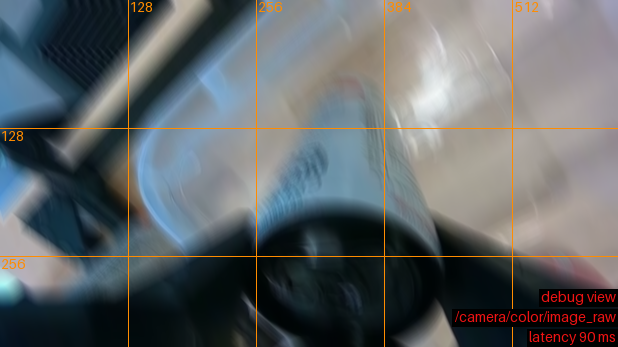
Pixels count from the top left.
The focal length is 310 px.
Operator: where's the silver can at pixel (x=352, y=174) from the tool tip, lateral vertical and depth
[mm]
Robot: 2 mm right; 26 mm up; 13 mm back
